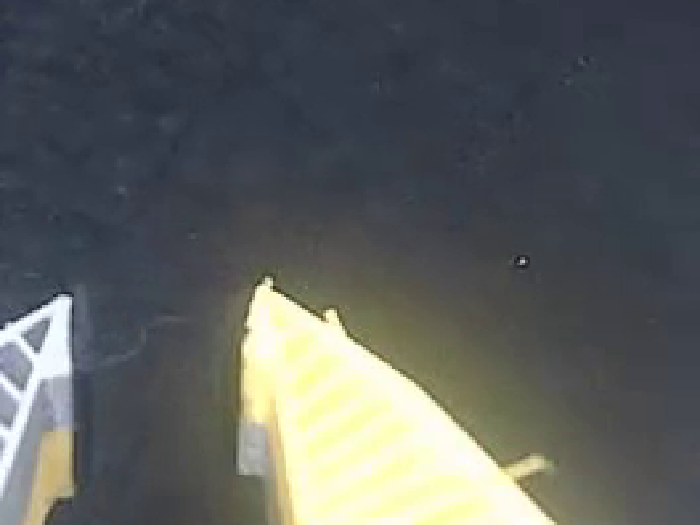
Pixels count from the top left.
How far apart, point to point, are the spot at pixel (473, 216) and the spot at pixel (274, 226) (m)? Number only. 0.043
What depth does the camera see the spot at pixel (171, 27) at (m)? Number only. 0.218
How far is the spot at pixel (274, 226) from where the picture was taken (m)? Number only. 0.212
At what distance from the camera does the spot at pixel (271, 91) appear (m)? Number only. 0.223
Distance, the spot at pixel (271, 91) to the spot at pixel (171, 27) (m)? Number only. 0.022
Judging by depth only, is the spot at pixel (99, 502) nearer to the viewer than the spot at pixel (473, 216)? Write 1 for yes and 0 for no. 1
What is the distance between the camera and the spot at pixel (292, 112) (m)? Number only. 0.224
Find the distance between the spot at pixel (486, 208) and the camera. (Unit: m) Number only. 0.237
